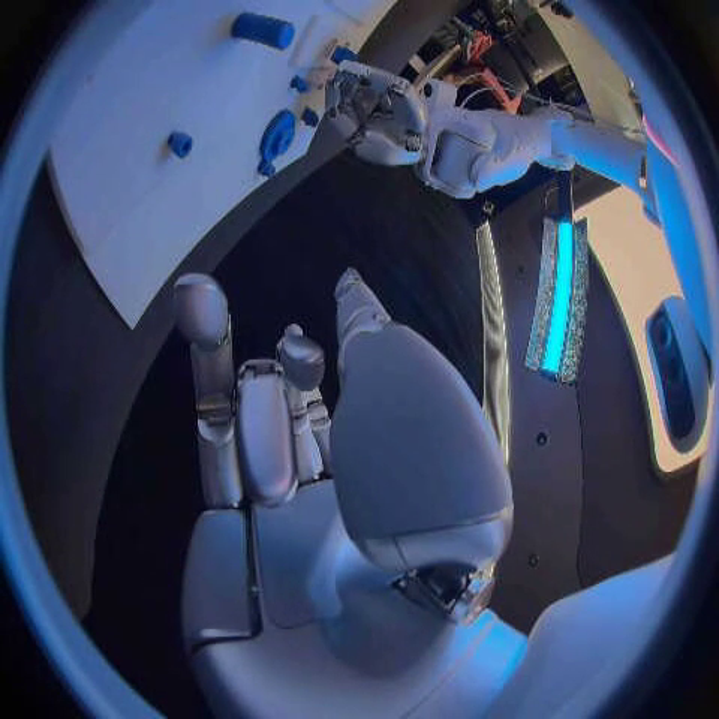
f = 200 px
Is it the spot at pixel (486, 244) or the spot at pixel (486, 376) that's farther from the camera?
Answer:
The spot at pixel (486, 244)
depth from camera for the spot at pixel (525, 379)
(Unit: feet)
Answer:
4.3 feet
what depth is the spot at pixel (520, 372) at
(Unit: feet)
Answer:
4.4 feet
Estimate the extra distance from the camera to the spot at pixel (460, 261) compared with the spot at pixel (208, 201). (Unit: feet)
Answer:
5.2 feet
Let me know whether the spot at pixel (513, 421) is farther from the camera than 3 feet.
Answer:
Yes
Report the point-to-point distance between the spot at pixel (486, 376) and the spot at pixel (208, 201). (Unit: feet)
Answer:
6.5 feet
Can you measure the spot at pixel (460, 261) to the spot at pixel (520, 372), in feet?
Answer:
3.3 feet
